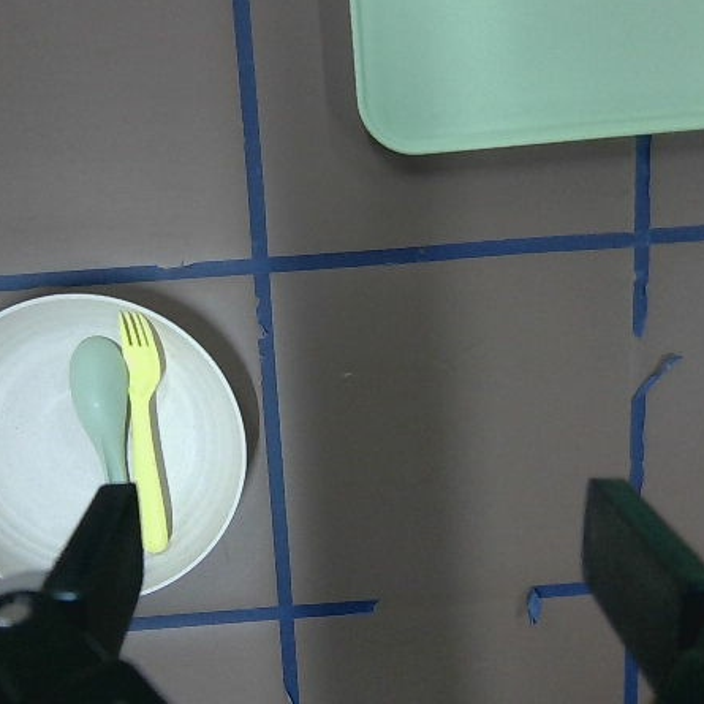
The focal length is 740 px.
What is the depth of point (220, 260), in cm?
45.9
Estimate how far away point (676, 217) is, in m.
0.460
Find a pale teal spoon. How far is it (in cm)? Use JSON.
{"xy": [98, 375], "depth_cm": 45.5}
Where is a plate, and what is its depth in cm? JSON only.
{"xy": [11, 462], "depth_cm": 47.7}
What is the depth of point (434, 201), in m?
0.454
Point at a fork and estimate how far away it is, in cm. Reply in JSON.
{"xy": [141, 352], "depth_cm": 45.5}
